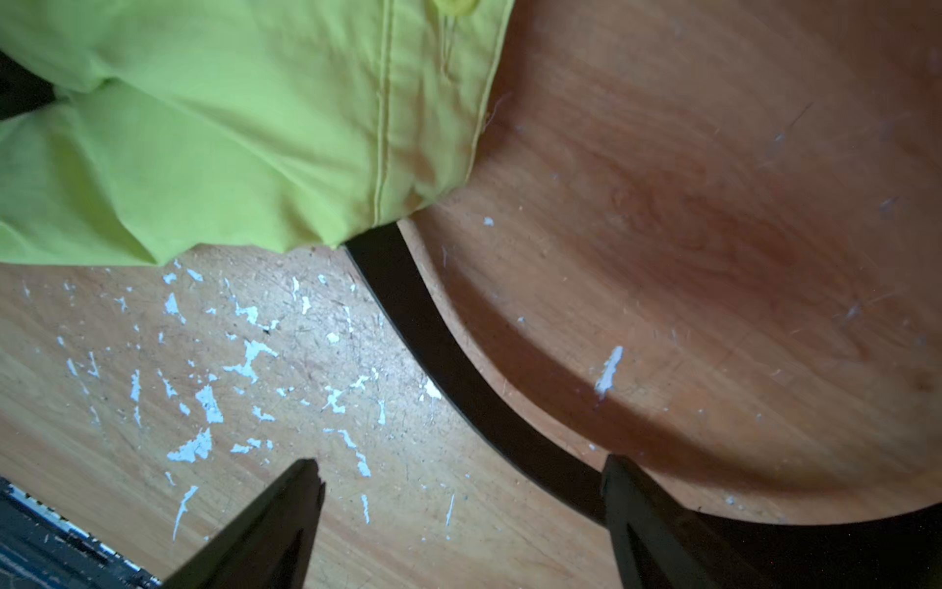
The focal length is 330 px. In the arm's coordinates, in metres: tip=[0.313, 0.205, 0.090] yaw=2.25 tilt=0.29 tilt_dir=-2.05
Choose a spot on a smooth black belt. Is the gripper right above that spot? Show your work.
Smooth black belt: pixel (443, 358)
Going straight down, the gripper lands at: (481, 364)
Offset right in the picture ~ -0.018 m
Offset up in the picture ~ 0.007 m
Picture right, in the arm's axes = (cos(yaw), sin(yaw)) = (cos(2.25), sin(2.25)) = (-0.628, 0.778)
Picture up, in the arm's axes = (-sin(yaw), cos(yaw)) = (-0.778, -0.628)
Move = offset right * picture right + offset up * picture up = -0.018 * (-0.628, 0.778) + 0.007 * (-0.778, -0.628) = (0.006, -0.018) m
Goal = tip + move = (0.313, 0.205) + (0.006, -0.018) = (0.319, 0.187) m
Length of the move = sqrt(0.006**2 + (-0.018)**2) = 0.019 m
Lined up (within 0.02 m)? 0.019 < 0.02, so yes
